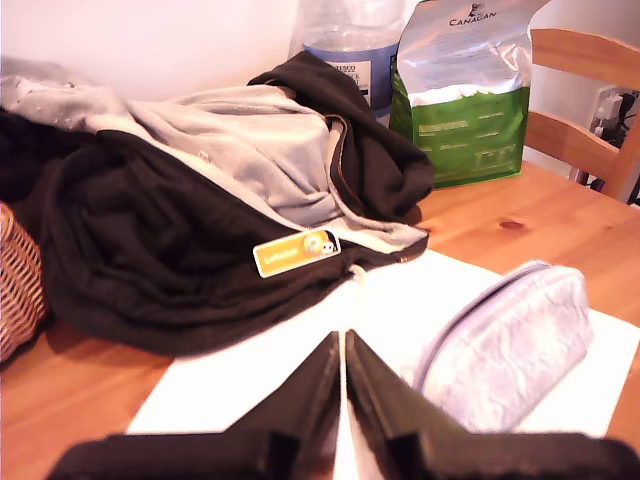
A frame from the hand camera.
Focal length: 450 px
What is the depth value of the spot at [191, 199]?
19 in.

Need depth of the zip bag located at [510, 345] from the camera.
13 in.

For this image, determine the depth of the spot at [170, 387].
16 in.

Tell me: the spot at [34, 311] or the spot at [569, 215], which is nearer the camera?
The spot at [34, 311].

